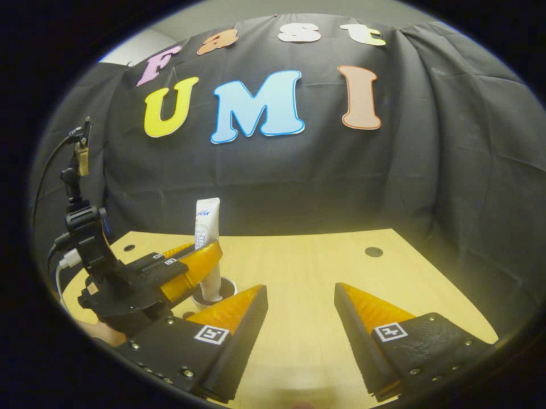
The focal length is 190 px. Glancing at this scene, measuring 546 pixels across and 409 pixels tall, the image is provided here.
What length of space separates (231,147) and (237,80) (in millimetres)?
322

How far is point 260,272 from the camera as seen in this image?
410 mm

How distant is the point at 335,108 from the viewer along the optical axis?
0.514 metres

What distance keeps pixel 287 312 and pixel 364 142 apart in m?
0.611

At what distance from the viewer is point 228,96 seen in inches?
22.49

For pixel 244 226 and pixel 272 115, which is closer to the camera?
pixel 272 115

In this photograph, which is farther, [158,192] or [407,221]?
[158,192]

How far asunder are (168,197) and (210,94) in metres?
0.520

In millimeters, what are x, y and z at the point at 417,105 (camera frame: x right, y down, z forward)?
(525, -446, 427)

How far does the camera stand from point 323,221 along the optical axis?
646mm

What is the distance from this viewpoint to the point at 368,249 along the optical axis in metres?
0.439

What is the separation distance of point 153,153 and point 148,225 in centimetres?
39.9

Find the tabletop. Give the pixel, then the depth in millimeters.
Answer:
(306, 272), 389 millimeters

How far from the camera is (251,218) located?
0.685 metres

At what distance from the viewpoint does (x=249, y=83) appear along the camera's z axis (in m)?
0.544

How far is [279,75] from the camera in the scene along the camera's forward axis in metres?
0.510

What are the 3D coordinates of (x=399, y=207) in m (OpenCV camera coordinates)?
(0.474, 0.011, 0.567)

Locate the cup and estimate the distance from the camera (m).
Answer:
[227, 292], 0.263 m
